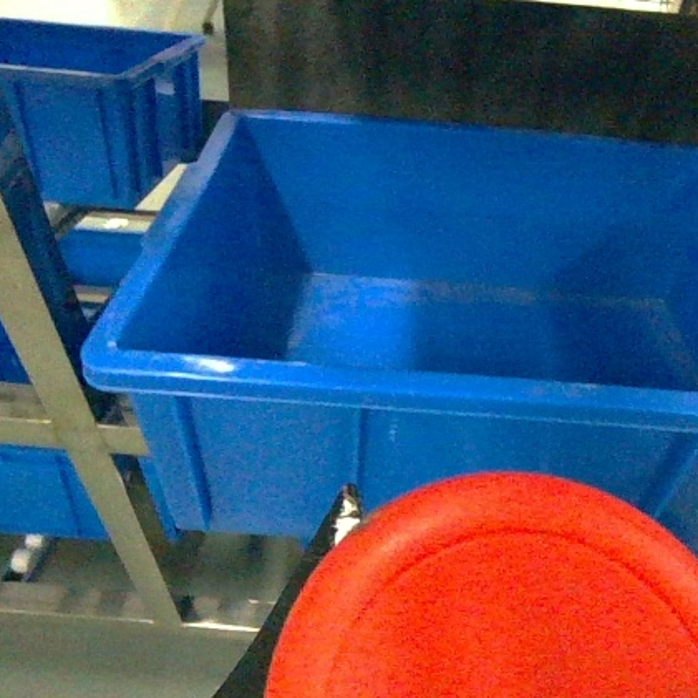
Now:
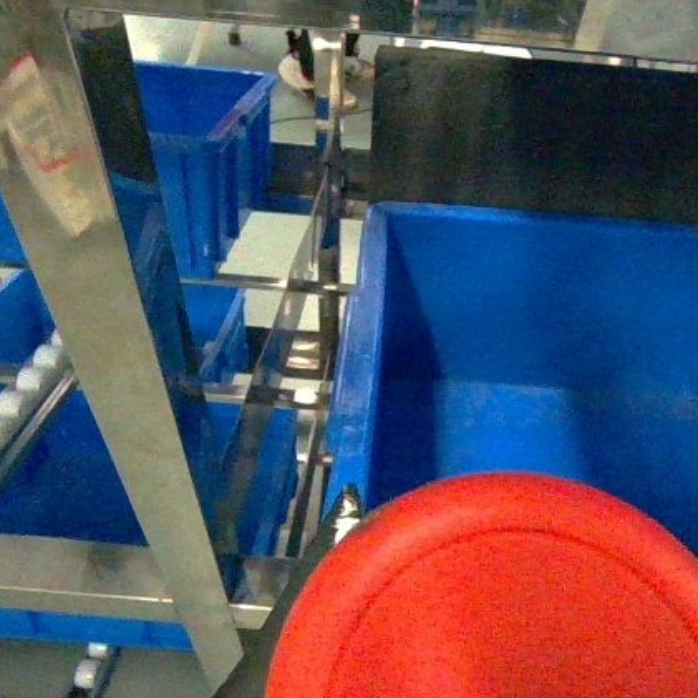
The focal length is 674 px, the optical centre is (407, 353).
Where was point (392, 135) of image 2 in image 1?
[242, 50]
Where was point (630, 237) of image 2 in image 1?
[447, 137]
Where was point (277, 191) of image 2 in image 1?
hidden
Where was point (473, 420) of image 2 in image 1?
[331, 302]
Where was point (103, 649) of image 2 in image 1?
[39, 541]
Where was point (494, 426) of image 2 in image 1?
[348, 308]
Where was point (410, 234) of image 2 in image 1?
[264, 135]
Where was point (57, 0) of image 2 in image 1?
out of view
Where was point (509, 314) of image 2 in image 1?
[358, 210]
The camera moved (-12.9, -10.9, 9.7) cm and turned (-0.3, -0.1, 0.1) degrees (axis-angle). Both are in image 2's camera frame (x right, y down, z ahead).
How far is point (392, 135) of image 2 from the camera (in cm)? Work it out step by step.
Same point in image 1: (242, 50)
Lens distortion: small
With the camera's turn undone = (242, 50) rotated by (0.3, 0.1, -0.1) degrees = (242, 46)
Disparity in x = 242 - 392 = -150 px
Pixels from centre = 242 - 407 = -165 px
Depth = (focal length * move right - pixels from centre * move ahead) / disparity = (674 * (-12.9) - (-165) * 9.7) / (-150) = (-8694.6 - (-1600.5)) / (-150) = -7094.1 / (-150) = 47.3 cm
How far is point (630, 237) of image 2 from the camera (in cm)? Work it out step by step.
Same point in image 1: (447, 137)
Lens distortion: small
With the camera's turn undone = (447, 137) rotated by (0.3, 0.1, -0.1) degrees = (448, 133)
Disparity in x = 448 - 630 = -182 px
Pixels from centre = 448 - 407 = 41 px
Depth = (focal length * move right - pixels from centre * move ahead) / disparity = (674 * (-12.9) - 41 * 9.7) / (-182) = (-8694.6 - 397.7) / (-182) = -9092.3 / (-182) = 50.0 cm
